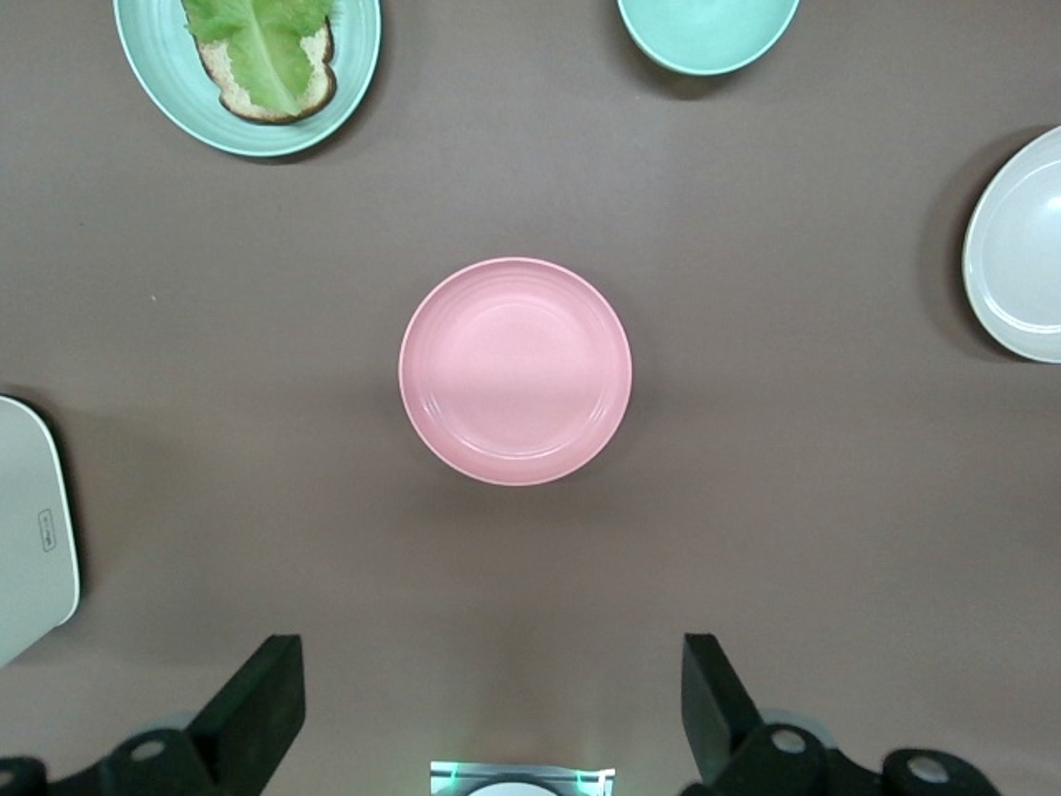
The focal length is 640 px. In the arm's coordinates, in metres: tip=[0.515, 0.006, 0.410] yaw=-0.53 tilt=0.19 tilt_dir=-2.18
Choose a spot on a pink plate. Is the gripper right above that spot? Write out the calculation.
Pink plate: pixel (514, 368)
Spot straight below the gripper: (529, 347)
Gap right in the picture ≈ -0.014 m
Gap up in the picture ≈ -0.018 m
Picture right, in the arm's axes = (cos(yaw), sin(yaw)) = (cos(-0.53), sin(-0.53)) = (0.863, -0.506)
Picture up, in the arm's axes = (-sin(yaw), cos(yaw)) = (0.506, 0.863)
Move = gap right × picture right + gap up × picture up = -0.014 × (0.863, -0.506) + (-0.018) × (0.506, 0.863) = (-0.021, -0.008) m
Goal = tip + move = (0.515, 0.006) + (-0.021, -0.008) = (0.494, -0.002) m
Length of the move = √((-0.021)² + (-0.008)²) = 0.022 m
Lined up (within 0.02 m)? 0.022 ≥ 0.02, so no
